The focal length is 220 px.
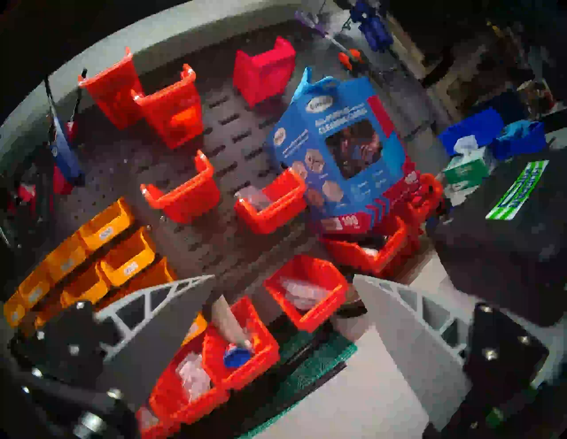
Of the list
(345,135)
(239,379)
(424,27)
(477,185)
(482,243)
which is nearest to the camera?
(482,243)

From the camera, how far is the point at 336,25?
61.8 cm

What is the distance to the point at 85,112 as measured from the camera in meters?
0.40

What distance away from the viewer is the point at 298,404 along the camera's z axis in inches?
12.03

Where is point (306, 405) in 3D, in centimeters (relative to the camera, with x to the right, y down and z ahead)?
(3.6, 28.8, 29.7)

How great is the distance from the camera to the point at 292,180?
365 millimetres

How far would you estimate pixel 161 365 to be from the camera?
0.234ft

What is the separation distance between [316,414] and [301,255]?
0.28 meters

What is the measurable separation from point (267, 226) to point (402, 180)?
0.26 meters

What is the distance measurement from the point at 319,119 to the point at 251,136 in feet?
0.74

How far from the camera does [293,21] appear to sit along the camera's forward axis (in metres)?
0.57

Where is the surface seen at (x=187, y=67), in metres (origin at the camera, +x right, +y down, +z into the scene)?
(-0.161, -0.257, 0.324)

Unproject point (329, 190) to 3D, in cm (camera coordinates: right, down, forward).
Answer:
(7.9, -5.0, 36.5)

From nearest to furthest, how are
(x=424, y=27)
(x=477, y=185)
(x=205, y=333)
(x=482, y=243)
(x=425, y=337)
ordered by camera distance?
(x=425, y=337) → (x=482, y=243) → (x=205, y=333) → (x=424, y=27) → (x=477, y=185)

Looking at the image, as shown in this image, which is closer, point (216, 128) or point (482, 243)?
point (482, 243)

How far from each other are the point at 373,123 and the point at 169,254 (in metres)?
0.47

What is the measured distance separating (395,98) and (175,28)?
2.150 feet

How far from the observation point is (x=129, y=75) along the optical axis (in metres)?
0.31

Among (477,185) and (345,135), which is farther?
(477,185)

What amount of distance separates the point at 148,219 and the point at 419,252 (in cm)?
60.6

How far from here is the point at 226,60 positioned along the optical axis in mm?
500

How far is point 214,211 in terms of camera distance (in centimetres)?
46.5

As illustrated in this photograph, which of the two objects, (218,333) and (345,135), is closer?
(345,135)
